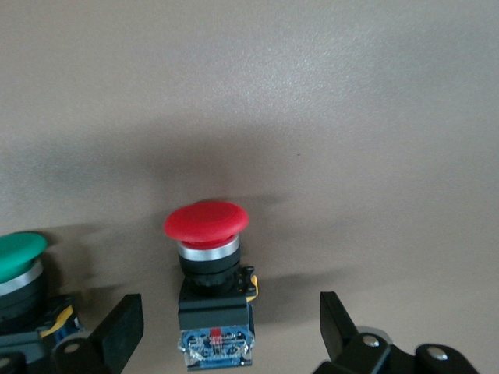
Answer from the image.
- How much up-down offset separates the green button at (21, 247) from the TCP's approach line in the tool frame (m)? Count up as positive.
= +0.033
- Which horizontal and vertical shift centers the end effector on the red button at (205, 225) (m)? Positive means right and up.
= (-0.010, +0.045)
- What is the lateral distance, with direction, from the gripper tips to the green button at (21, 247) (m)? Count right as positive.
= -0.101
